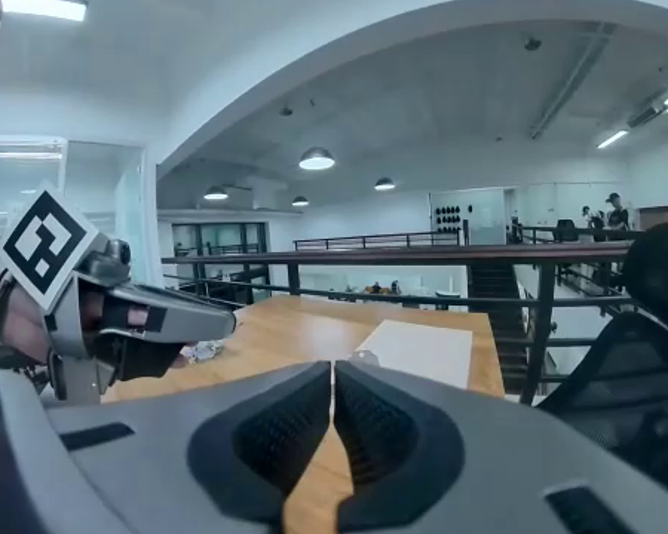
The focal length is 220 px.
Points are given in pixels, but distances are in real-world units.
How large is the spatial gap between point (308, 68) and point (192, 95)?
1528 millimetres

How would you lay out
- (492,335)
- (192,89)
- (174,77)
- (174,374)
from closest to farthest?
(174,374)
(492,335)
(192,89)
(174,77)

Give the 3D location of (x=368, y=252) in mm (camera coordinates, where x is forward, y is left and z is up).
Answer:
(1083, -171, 67)

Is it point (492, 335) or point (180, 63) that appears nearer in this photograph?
point (492, 335)

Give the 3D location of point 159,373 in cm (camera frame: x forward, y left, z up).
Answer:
(16.8, 16.0, -10.1)

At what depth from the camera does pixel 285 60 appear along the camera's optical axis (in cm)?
106.4

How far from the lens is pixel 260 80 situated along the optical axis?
118.9cm

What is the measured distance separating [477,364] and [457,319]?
27.7cm

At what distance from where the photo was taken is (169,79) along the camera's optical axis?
1980 mm

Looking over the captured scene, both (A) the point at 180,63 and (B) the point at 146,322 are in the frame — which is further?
(A) the point at 180,63

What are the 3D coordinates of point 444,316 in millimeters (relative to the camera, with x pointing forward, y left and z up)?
(776, -407, -187)

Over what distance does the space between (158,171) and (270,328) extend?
299.3 centimetres

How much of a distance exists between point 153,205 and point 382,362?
3.003m

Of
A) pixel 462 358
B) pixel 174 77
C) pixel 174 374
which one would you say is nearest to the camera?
pixel 462 358

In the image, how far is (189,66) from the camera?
5.703 ft

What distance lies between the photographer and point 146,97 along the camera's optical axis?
1.828 meters

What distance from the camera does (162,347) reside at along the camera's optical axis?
161 millimetres

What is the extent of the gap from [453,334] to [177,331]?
565 millimetres

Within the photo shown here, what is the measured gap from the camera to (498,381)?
0.396 metres

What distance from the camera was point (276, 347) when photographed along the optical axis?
2.130 ft

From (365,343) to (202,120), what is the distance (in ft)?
7.284

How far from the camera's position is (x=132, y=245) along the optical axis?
234.1cm

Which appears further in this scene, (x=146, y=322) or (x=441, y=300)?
(x=441, y=300)
